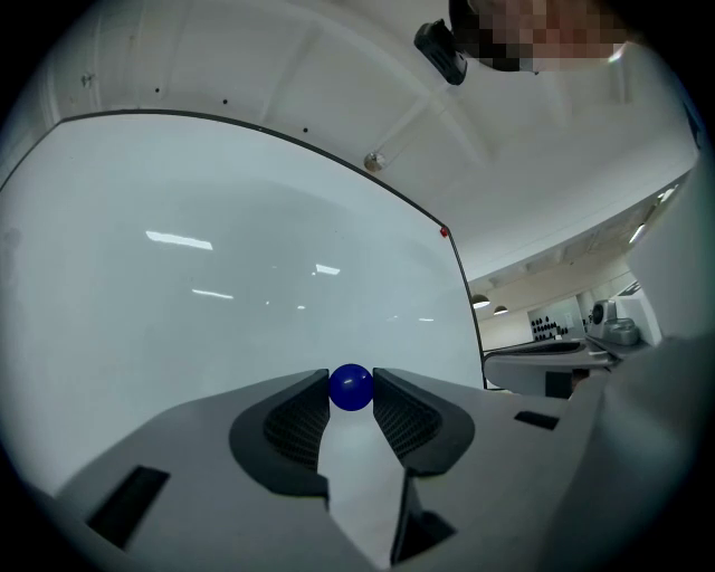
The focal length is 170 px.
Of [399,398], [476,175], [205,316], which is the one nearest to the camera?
[399,398]

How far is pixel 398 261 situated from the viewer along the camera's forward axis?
27.0cm

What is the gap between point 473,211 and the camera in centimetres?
215.9

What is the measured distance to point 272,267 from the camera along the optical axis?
0.154 meters

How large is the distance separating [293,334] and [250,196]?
163mm

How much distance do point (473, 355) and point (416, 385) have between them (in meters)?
0.357

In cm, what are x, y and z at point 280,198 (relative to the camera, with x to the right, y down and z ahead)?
(-9.4, -11.0, 18.5)

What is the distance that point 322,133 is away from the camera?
1.581 metres

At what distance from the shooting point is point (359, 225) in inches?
9.71

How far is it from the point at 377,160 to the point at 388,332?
1.544 metres

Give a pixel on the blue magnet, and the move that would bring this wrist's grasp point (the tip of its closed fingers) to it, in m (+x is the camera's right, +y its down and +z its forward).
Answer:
(352,388), offset (-0.011, 0.010, -0.014)

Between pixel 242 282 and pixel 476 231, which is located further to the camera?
pixel 476 231

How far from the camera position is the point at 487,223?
6.696 feet

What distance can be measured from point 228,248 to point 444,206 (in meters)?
3.091

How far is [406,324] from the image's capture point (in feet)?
0.756

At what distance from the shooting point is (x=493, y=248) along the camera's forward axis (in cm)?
201.5

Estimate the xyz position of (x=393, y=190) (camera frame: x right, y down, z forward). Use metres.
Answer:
(0.087, -0.226, 0.360)

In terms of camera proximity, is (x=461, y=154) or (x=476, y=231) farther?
(x=476, y=231)
